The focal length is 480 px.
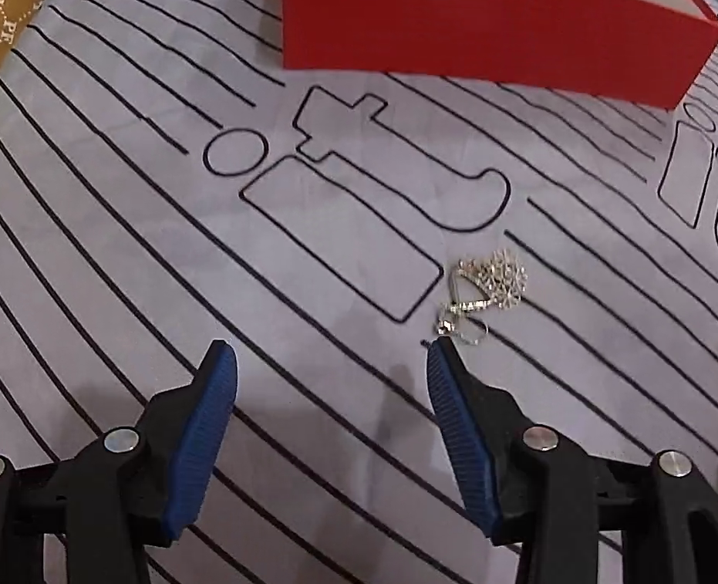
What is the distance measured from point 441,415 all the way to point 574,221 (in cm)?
11.2

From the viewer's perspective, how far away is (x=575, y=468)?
0.073m

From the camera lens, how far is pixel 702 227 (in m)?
0.188

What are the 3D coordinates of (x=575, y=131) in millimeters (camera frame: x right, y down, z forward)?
(104, -72, 199)

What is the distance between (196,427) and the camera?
87 mm

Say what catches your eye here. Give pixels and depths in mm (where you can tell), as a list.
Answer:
- silver necklace [487, 290]
- red box [483, 25]: 175 mm

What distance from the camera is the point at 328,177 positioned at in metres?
0.175

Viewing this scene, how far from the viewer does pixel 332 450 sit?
0.456 feet

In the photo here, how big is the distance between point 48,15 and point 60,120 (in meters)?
0.104

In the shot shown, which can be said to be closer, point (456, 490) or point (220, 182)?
point (456, 490)

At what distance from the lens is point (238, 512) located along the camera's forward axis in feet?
0.421

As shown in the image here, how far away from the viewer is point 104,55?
0.623ft

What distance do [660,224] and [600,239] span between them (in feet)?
0.132

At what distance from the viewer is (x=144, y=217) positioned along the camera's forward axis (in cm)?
15.9

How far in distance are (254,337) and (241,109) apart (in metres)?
0.099

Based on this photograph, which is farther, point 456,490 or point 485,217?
point 485,217

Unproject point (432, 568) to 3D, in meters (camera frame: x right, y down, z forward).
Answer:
(0.023, 0.086, 0.127)

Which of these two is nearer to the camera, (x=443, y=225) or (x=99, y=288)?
(x=99, y=288)
